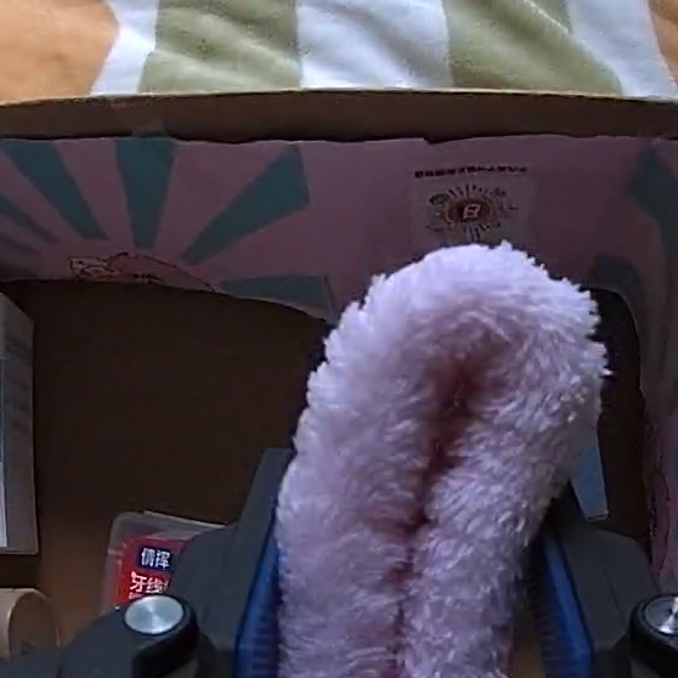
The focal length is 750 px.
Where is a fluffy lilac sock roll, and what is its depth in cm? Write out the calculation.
Location: (455, 391)
Opposite edges: (289, 471), (527, 548)
Size in pixels = sqrt((527 - 289)^2 + (548 - 471)^2) = 250 px
True size: about 3.2 cm
Depth = focal length * true size / size in pixels = 750 * 3.2 / 250 = 9.6 cm
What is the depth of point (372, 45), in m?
0.322
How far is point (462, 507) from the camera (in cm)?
9.1
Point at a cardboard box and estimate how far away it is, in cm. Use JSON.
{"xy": [171, 380], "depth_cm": 23.6}
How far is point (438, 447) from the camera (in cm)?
9.4
